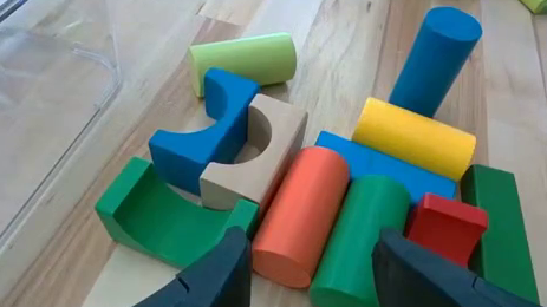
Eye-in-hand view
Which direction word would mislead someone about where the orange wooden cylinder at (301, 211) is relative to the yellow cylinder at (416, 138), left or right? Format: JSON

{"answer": "right"}

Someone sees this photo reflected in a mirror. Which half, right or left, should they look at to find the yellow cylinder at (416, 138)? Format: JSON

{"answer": "left"}

